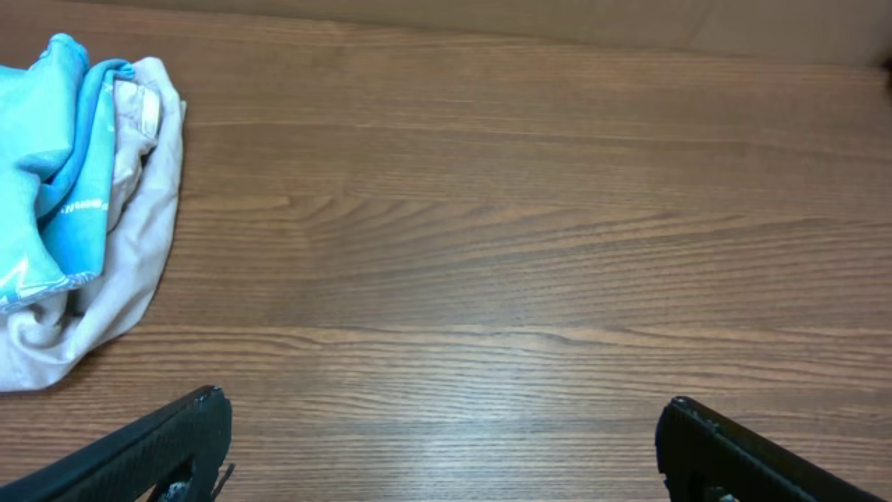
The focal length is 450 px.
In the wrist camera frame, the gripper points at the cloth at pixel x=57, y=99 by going up.
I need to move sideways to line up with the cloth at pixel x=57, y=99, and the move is 28cm to the left.
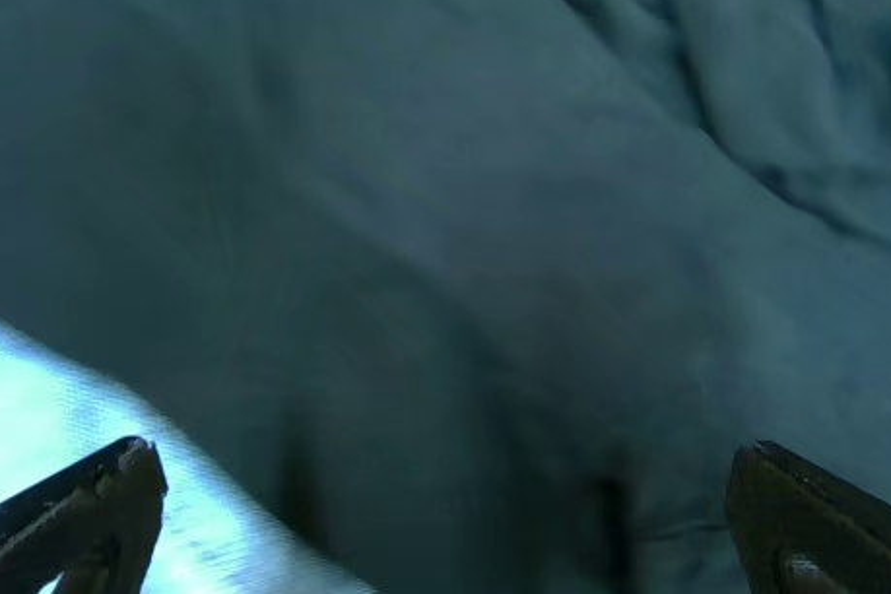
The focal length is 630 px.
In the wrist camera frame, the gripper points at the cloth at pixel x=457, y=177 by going up.
